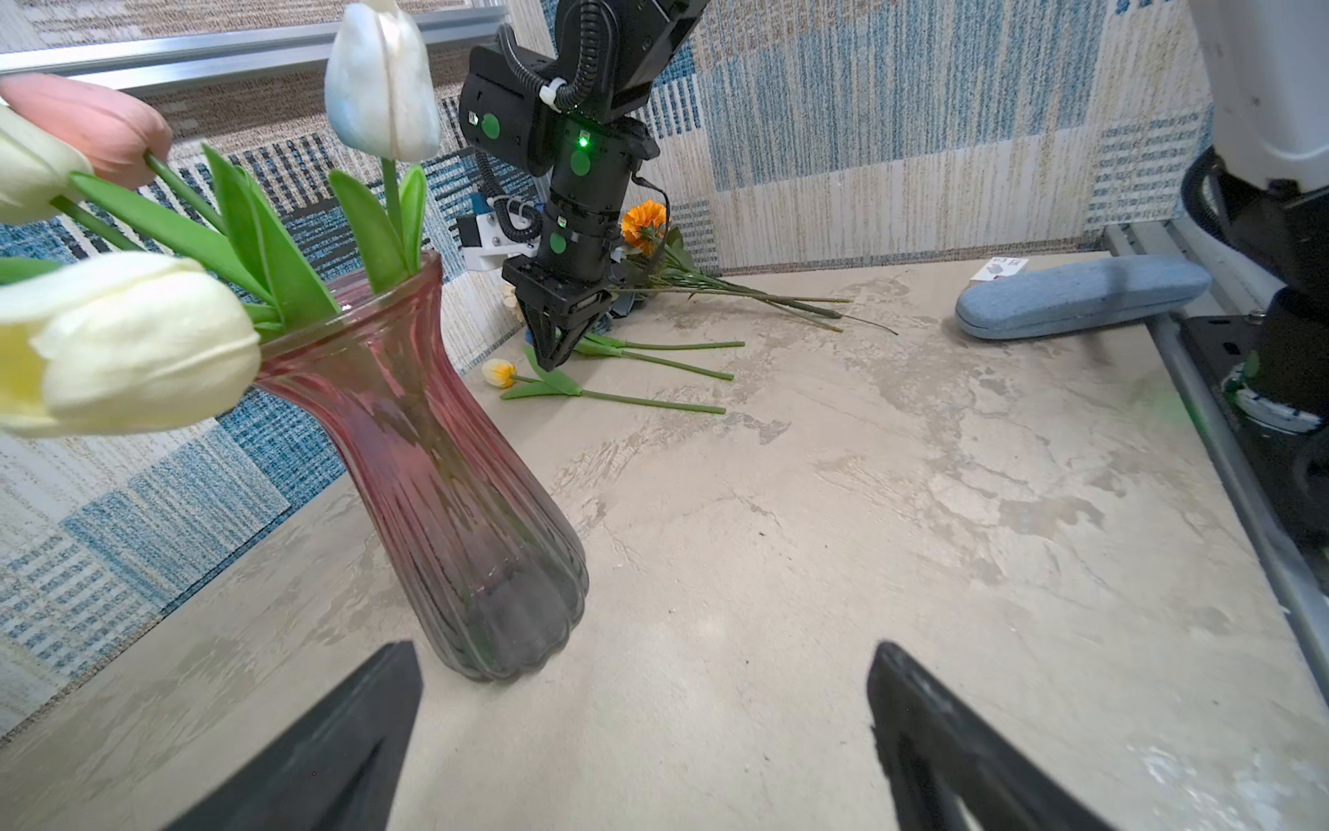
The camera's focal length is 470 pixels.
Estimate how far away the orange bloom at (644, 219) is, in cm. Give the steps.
Actual size ≈ 6.5 cm
Opposite edges: (631, 245), (655, 201)
Size in the image = √((655 - 631)² + (245 - 201)²) = 50 px
Depth = focal length · actual size / size in the image = 470 · 6.5 / 50 = 61.1 cm
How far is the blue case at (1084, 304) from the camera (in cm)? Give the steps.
Actual size ≈ 5.2 cm
Opposite edges: (1077, 263), (1089, 327)
Size in the image = √((1089 - 1077)² + (327 - 263)²) = 65 px
Depth = focal length · actual size / size in the image = 470 · 5.2 / 65 = 37.6 cm
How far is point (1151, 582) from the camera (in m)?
0.225
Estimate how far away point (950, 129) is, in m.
0.516
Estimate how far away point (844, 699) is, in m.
0.223
